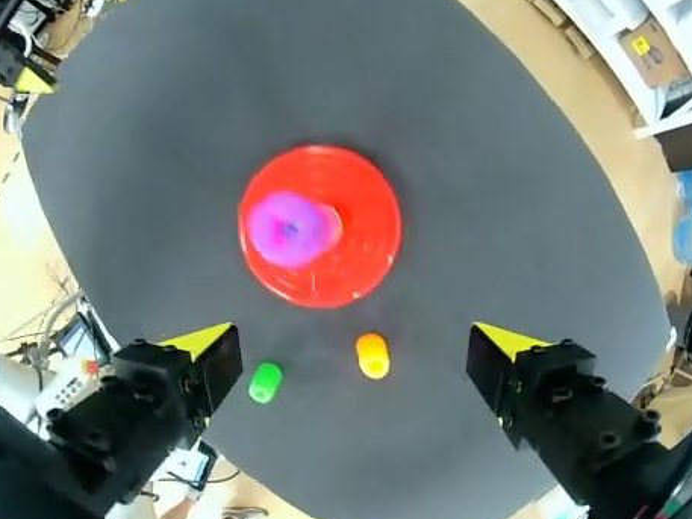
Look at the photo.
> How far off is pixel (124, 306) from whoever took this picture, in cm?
35.4
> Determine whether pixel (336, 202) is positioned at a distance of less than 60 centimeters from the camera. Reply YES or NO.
YES
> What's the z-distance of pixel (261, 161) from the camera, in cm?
33.6
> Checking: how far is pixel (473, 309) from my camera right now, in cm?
35.3
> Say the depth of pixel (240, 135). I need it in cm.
33.3
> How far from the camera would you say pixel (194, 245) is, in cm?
34.6
